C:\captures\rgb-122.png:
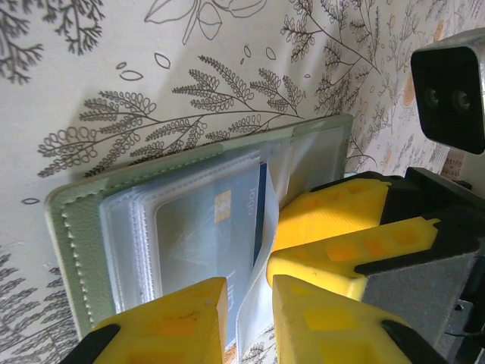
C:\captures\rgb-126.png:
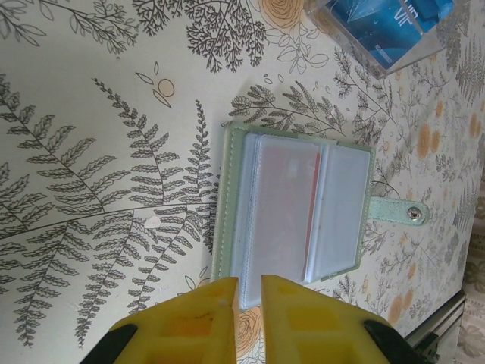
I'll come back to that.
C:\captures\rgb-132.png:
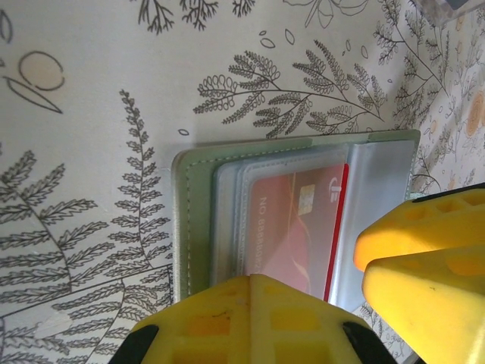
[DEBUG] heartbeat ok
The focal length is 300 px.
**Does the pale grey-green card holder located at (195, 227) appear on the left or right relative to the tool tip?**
left

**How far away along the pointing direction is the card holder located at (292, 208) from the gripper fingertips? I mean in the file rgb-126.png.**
3 inches

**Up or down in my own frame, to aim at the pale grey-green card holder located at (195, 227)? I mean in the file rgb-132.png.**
up

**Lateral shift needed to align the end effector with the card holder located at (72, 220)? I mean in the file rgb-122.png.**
2 inches to the left

